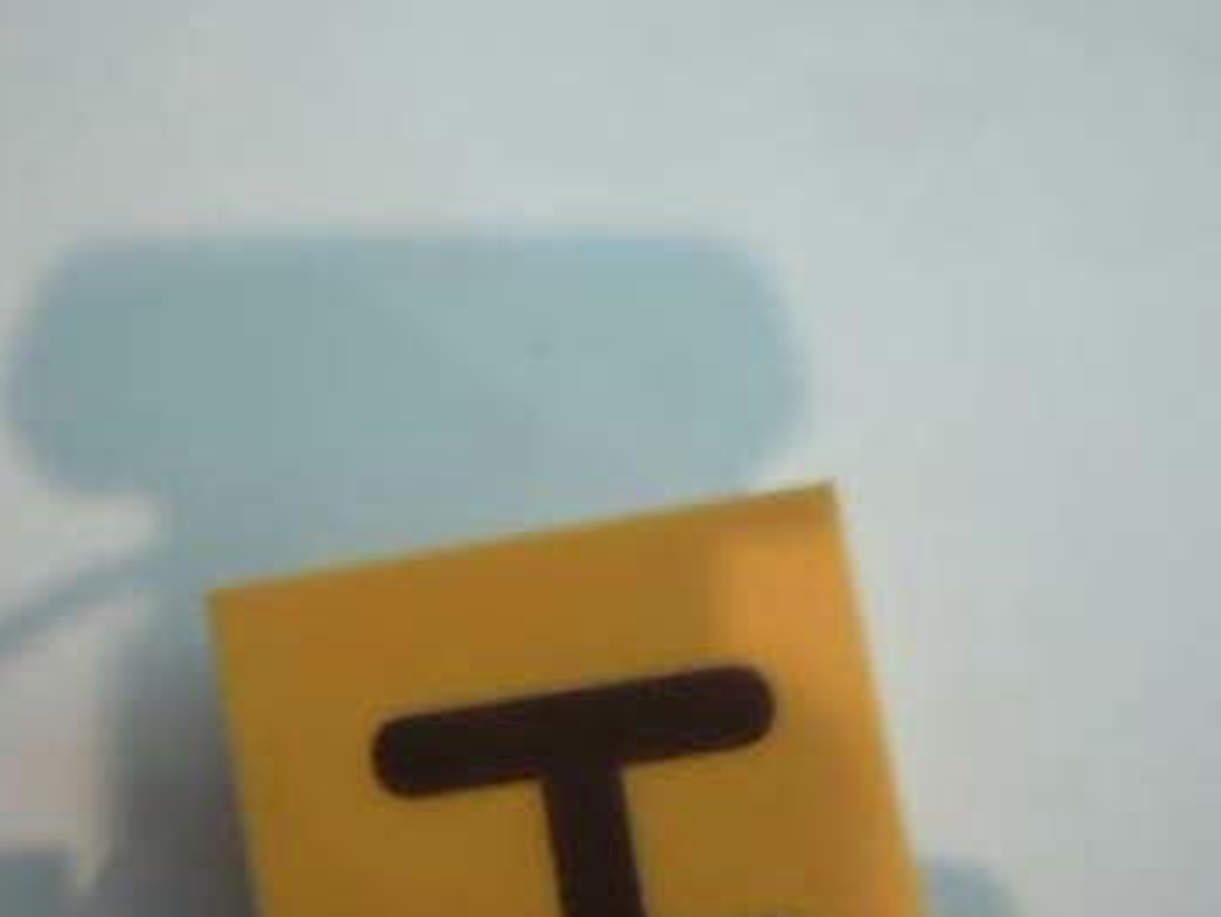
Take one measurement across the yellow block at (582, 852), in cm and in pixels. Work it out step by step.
Real span ≈ 4.9 cm
Edges: (261, 907), (893, 800)
Span in pixels = √((893 - 261)² + (907 - 800)²) = 641 px
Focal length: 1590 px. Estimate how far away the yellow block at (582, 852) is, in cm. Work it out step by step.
Distance from the camera = focal length × real span / span in pixels = 1590 × 4.9 / 641 = 12.2 cm
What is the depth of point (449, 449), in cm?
17.4
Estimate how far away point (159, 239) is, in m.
0.176
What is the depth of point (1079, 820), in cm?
16.9
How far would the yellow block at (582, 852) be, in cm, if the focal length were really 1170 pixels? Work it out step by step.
Distance from the camera = focal length × real span / span in pixels = 1170 × 4.9 / 641 = 8.9 cm
